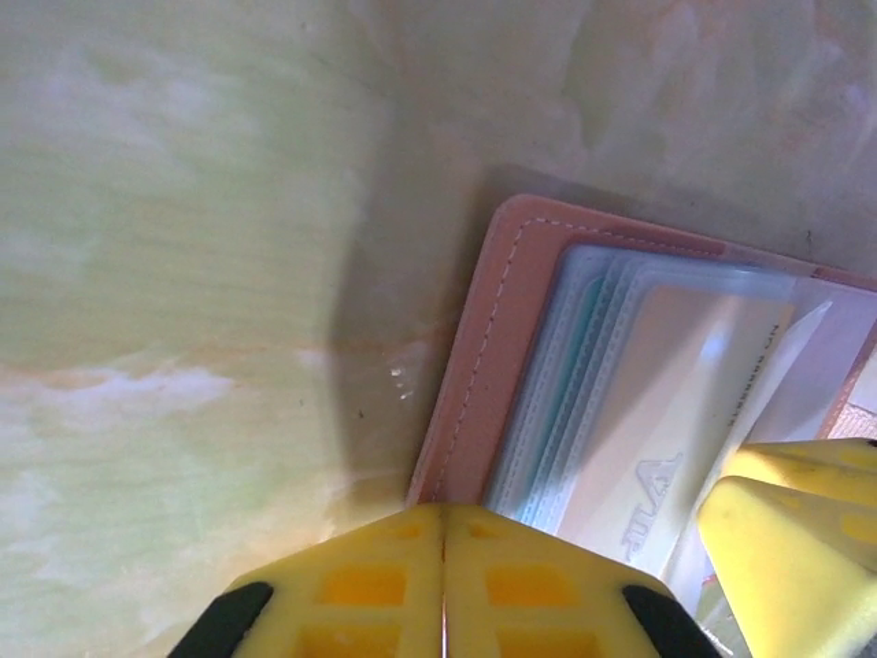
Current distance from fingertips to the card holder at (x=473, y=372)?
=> ~2.6 centimetres
